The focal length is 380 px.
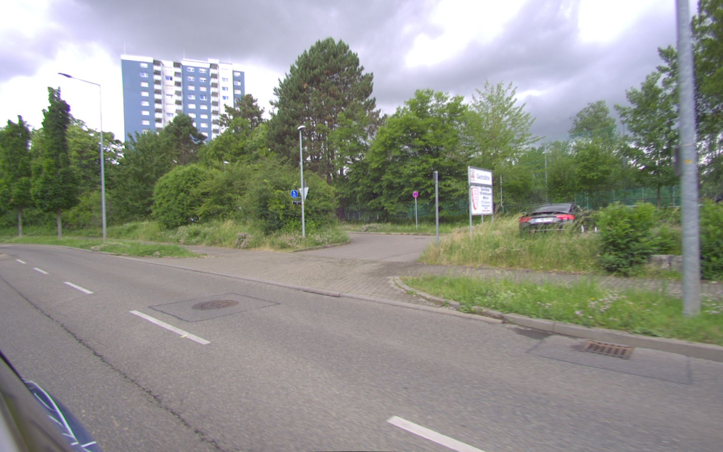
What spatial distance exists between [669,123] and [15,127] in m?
55.7

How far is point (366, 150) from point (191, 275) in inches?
1028

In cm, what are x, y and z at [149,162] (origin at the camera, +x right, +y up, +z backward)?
(-2175, 632, -3957)

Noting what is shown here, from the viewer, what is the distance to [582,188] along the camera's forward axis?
2552 cm

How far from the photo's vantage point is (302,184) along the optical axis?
1957cm

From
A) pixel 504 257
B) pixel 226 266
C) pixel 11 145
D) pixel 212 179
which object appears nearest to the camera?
pixel 504 257

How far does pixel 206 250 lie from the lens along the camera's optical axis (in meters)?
21.1

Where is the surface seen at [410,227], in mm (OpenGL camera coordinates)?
(4629, -248, -31687)

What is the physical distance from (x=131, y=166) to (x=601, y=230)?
133 ft

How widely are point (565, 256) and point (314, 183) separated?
15.2 m

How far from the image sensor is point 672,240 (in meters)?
8.65

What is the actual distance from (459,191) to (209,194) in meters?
18.8

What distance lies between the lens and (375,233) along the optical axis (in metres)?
30.2

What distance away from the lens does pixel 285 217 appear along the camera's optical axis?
2015 centimetres

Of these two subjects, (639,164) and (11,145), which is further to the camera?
(11,145)

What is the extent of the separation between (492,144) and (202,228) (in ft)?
69.7

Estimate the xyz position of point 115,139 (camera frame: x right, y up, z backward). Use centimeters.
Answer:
(-3043, 1050, -4748)

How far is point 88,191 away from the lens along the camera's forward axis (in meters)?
44.4

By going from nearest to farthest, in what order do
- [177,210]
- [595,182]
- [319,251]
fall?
[319,251], [595,182], [177,210]

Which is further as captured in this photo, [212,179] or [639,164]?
[212,179]

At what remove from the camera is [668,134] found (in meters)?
21.5

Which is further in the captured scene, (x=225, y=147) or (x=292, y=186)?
(x=225, y=147)

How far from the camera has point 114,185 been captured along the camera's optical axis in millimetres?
46277
